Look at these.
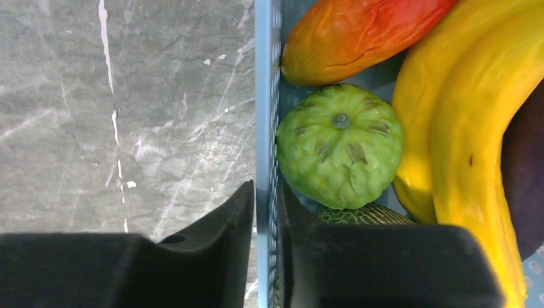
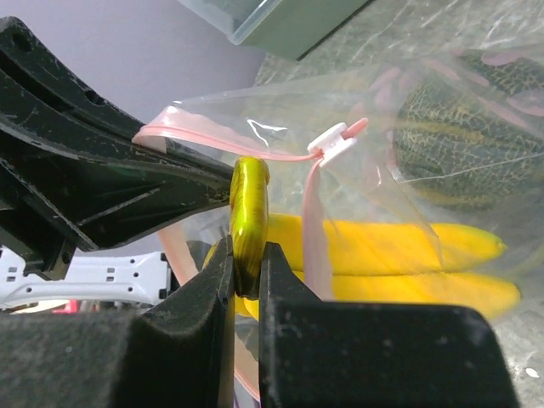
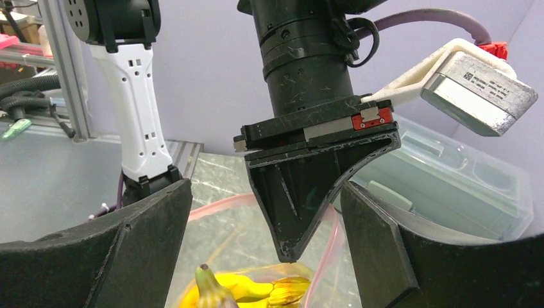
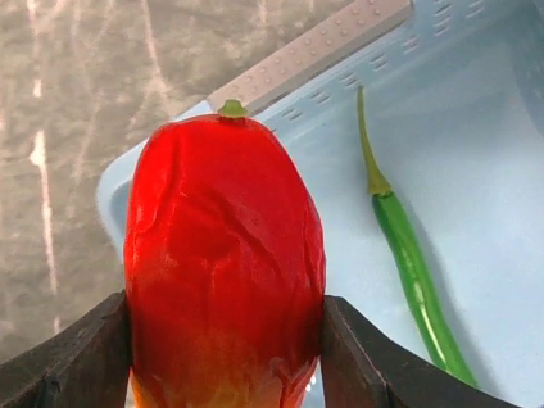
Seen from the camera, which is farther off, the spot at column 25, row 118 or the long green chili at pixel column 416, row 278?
the spot at column 25, row 118
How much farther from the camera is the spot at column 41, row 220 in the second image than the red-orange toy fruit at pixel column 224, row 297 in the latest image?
5.2 centimeters
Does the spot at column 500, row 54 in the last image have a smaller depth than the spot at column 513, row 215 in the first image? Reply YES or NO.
NO
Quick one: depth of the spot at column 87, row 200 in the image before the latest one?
around 55.6 centimeters
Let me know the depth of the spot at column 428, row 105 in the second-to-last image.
around 75.7 centimeters
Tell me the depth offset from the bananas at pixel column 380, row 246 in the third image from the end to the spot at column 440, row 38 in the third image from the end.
around 20.6 centimeters
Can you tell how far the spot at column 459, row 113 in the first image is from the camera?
around 13.8 centimeters
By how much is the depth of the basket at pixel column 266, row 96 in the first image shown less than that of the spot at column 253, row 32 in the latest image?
17.7 centimeters
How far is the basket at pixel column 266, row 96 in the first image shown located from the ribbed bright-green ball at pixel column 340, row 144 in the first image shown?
around 5.0 centimeters
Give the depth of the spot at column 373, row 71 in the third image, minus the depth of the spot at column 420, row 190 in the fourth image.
41.8 centimeters
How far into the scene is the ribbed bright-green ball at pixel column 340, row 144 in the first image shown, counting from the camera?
around 14.4 centimeters
